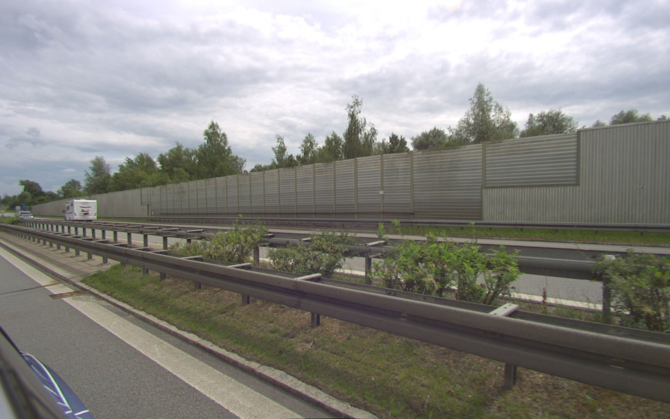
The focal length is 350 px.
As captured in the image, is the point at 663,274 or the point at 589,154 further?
the point at 589,154

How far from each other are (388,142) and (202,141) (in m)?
27.4

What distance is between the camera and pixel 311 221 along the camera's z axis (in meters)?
23.7

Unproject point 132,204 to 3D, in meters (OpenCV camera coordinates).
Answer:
(-29.80, -0.52, 52.64)

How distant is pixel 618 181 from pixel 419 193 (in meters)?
8.78

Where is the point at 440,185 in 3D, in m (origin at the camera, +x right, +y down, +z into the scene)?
(6.06, -1.22, 19.07)

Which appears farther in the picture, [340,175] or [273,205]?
[273,205]

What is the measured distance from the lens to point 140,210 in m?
50.1

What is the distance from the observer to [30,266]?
9.93 meters

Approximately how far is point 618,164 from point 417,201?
9.01 metres

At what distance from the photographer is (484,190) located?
1757cm

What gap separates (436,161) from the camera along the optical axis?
63.1 feet

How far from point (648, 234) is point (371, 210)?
509 inches

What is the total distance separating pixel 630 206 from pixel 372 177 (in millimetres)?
12431

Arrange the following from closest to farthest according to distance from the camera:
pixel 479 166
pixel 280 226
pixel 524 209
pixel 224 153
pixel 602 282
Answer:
pixel 602 282 < pixel 524 209 < pixel 479 166 < pixel 280 226 < pixel 224 153

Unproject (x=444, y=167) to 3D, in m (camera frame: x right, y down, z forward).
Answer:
(6.24, -2.14, 18.91)

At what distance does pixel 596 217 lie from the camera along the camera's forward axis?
14.8 m

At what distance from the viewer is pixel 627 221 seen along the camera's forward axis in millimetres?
14134

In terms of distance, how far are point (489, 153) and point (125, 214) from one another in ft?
181

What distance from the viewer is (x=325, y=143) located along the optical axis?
43.8 metres

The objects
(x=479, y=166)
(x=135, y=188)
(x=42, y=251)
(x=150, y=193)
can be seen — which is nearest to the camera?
(x=42, y=251)

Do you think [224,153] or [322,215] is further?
[224,153]

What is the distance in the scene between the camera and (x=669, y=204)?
43.8ft
